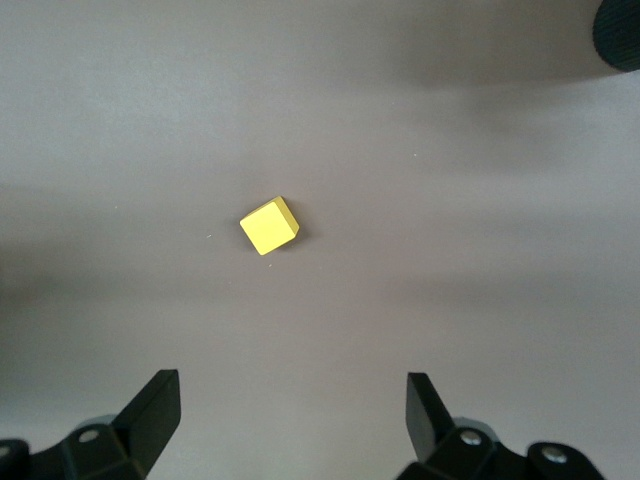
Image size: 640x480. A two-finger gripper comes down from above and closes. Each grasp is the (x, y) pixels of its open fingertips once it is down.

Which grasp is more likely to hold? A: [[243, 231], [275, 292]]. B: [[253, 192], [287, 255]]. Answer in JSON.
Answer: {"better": "B", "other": "slips"}

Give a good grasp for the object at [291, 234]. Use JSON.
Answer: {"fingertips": [[256, 193], [289, 252]]}

